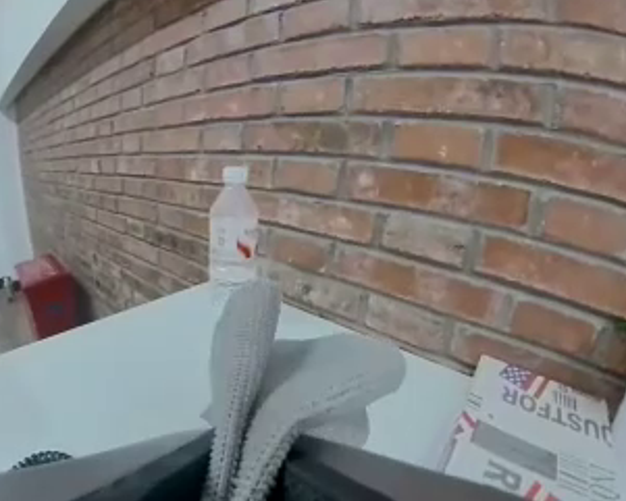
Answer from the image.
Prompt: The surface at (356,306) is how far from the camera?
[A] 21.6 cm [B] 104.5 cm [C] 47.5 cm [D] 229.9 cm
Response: C

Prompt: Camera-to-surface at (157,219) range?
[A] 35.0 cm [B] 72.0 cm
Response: B

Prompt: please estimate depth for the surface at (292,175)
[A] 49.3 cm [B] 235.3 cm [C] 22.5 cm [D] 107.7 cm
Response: A

